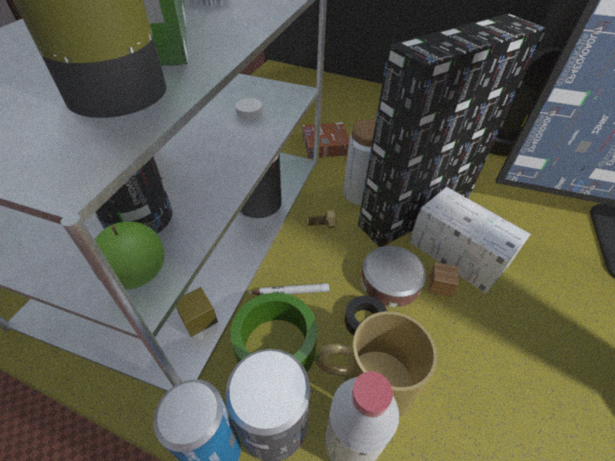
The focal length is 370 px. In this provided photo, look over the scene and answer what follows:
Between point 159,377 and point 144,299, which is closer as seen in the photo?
point 144,299

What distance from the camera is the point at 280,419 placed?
0.310 meters

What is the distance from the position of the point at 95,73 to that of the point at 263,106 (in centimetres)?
33.2

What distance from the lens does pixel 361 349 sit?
0.443 metres

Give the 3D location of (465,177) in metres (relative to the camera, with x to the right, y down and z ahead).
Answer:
(0.245, -0.082, 0.582)

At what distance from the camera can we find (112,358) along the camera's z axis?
446 millimetres

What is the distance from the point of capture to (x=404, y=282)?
0.495 m

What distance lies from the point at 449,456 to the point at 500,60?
0.440 m

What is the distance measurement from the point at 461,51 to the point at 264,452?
444 millimetres

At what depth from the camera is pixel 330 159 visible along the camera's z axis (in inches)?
28.59

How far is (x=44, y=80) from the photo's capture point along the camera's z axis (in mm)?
310

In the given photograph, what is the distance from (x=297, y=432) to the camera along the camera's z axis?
0.340 metres

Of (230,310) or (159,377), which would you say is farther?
(230,310)

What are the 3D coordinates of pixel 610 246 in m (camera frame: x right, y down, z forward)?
(0.466, 0.024, 0.577)

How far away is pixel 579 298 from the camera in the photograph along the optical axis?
1.719 ft

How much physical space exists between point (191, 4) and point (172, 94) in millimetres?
213

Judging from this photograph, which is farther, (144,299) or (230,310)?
(230,310)

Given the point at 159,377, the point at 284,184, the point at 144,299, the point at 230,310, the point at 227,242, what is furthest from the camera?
the point at 284,184

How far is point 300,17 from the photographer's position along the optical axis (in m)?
0.904

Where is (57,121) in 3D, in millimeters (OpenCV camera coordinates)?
(-179, -78, 269)

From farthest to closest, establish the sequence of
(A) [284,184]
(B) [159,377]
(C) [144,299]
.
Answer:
(A) [284,184] > (B) [159,377] > (C) [144,299]

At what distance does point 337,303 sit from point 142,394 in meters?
0.259

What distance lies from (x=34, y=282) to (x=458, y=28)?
51.7 cm
